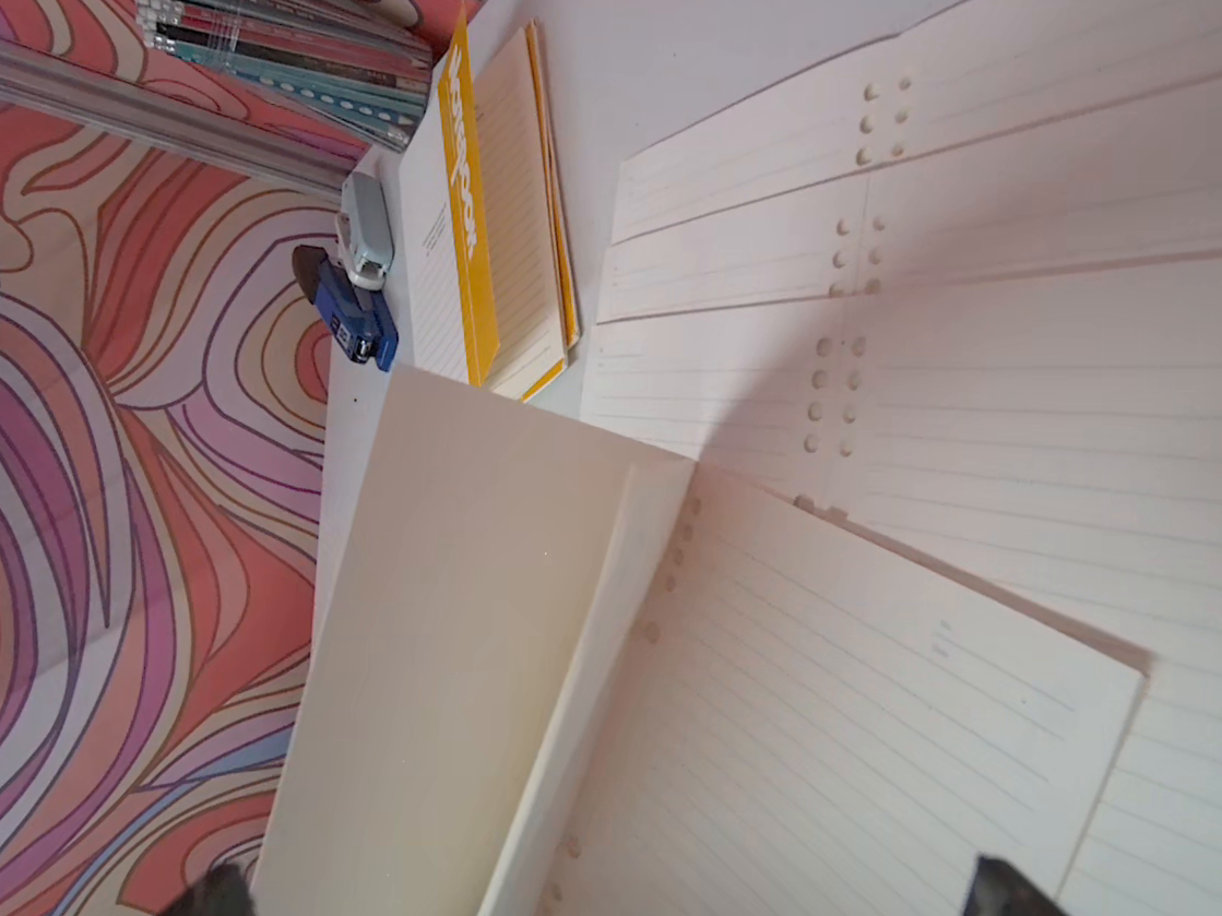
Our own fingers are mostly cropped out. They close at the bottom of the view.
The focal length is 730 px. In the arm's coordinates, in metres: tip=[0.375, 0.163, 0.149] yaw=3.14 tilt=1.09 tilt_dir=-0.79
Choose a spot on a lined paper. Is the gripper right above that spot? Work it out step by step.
Lined paper: at (855, 726)
Spot straight below the gripper: (1078, 798)
Offset right in the picture ≈ -0.062 m
Offset up in the picture ≈ 0.011 m
Picture right, in the arm's axes = (cos(yaw), sin(yaw)) = (cos(3.14), sin(3.14)) = (-1.000, 0.002)
Picture up, in the arm's axes = (-sin(yaw), cos(yaw)) = (-0.002, -1.000)
Move = offset right * picture right + offset up * picture up = -0.062 * (-1.000, 0.002) + 0.011 * (-0.002, -1.000) = (0.062, -0.011) m
New position = tip + move = (0.375, 0.163) + (0.062, -0.011) = (0.437, 0.152) m
Length of the move = sqrt(0.062^2 + (-0.011)^2) = 0.063 m
Lined up (within 0.02 m)? 0.063 >= 0.02, so no
